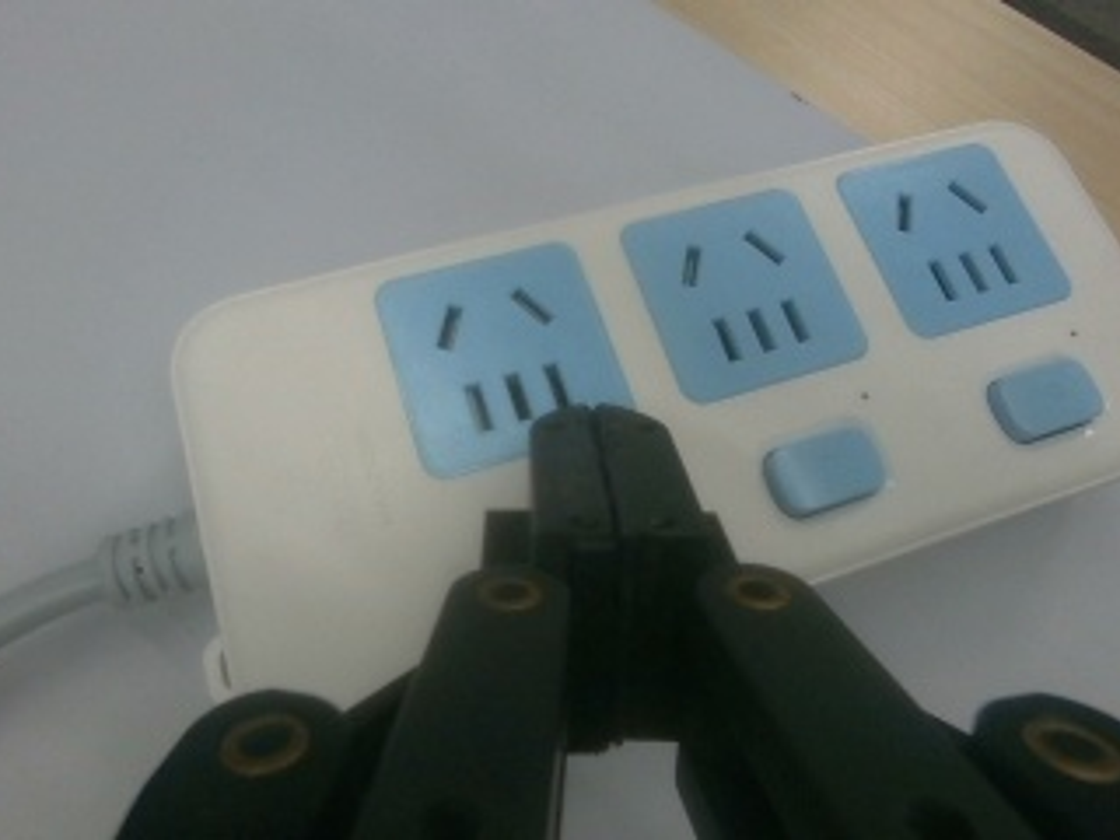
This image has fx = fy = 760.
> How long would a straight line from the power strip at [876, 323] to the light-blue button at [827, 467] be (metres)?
0.029
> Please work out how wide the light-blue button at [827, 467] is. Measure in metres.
0.011
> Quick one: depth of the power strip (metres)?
0.129
